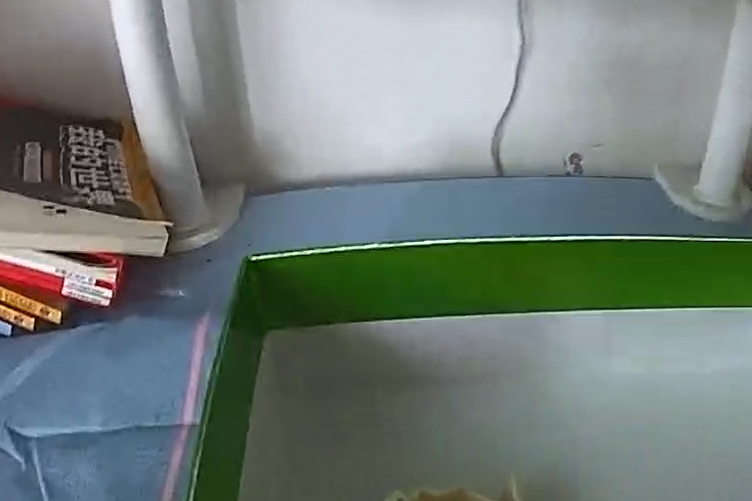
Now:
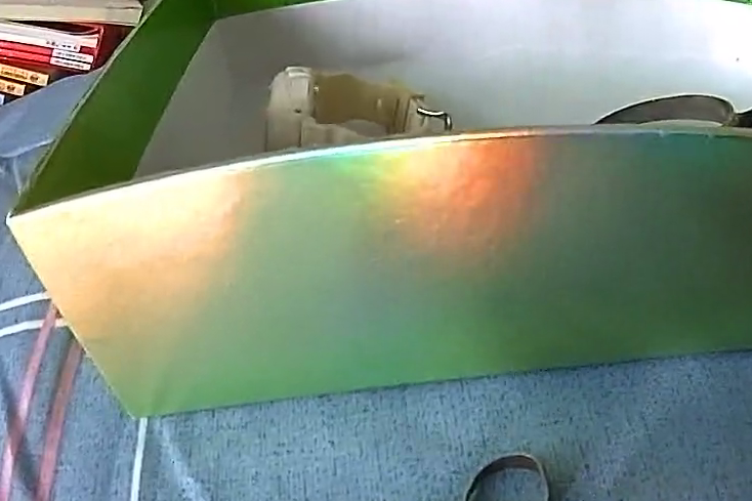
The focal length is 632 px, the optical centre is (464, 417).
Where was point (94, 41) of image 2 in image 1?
[113, 275]
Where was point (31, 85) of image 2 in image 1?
[41, 320]
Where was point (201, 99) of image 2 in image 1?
[263, 486]
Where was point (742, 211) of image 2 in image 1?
out of view
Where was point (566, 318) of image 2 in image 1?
out of view
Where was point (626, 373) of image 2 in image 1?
out of view
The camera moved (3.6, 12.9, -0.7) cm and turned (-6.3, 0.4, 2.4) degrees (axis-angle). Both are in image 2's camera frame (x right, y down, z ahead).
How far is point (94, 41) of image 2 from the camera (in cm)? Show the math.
In image 1: (113, 275)
Lens distortion: too large to triangulate
Depth by eye ≈ 28.1 cm
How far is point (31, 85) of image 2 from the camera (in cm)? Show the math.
In image 1: (41, 320)
Lens distortion: too large to triangulate
Depth by eye ≈ 27.8 cm
